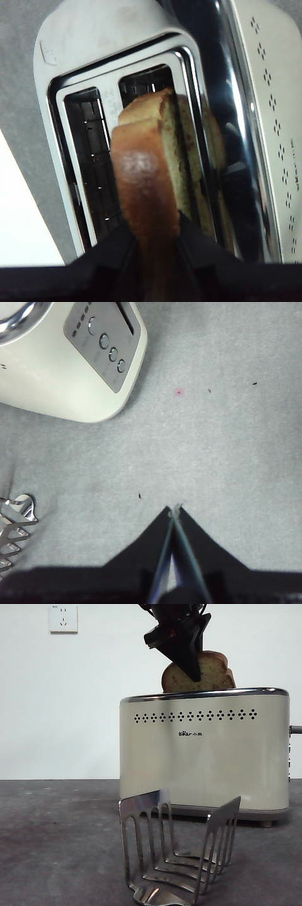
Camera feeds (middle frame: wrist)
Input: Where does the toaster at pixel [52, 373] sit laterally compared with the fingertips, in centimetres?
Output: Left 10.0 centimetres
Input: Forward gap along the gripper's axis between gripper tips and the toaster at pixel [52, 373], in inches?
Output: 4.9 inches
